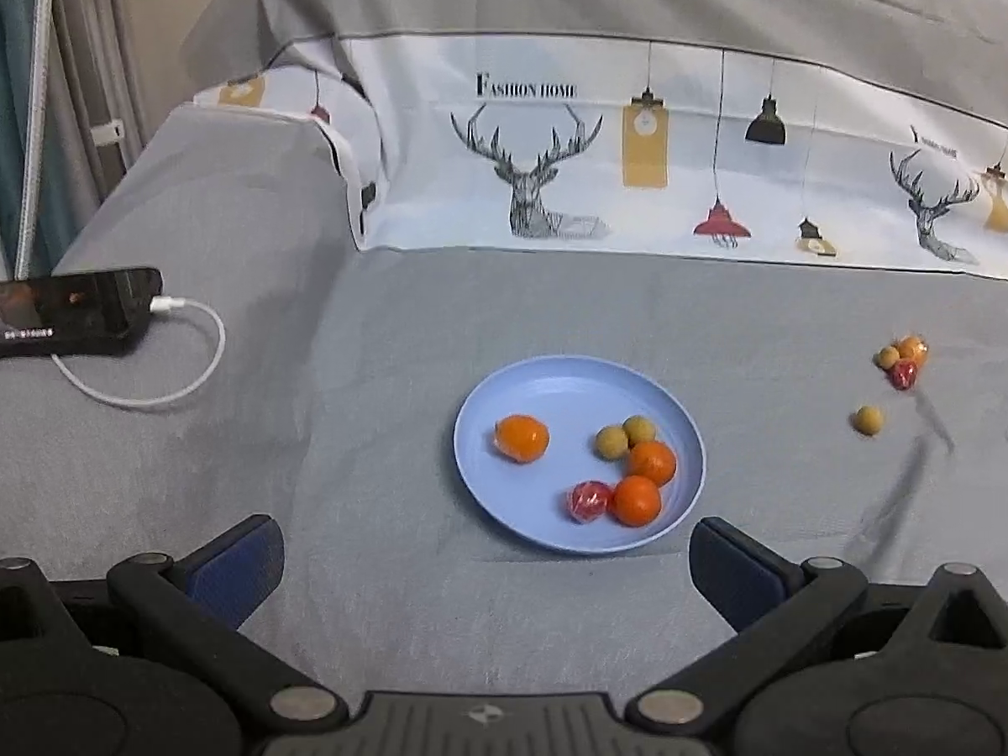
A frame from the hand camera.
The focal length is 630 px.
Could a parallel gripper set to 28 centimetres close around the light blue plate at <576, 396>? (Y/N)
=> Y
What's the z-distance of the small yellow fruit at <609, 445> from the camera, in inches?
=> 19.3 inches
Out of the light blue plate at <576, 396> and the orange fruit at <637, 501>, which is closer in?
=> The orange fruit
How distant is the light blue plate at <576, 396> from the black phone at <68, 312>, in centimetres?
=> 40.6 centimetres
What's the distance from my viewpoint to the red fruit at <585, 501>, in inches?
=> 17.3 inches
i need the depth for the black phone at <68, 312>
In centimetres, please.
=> 33.6 centimetres
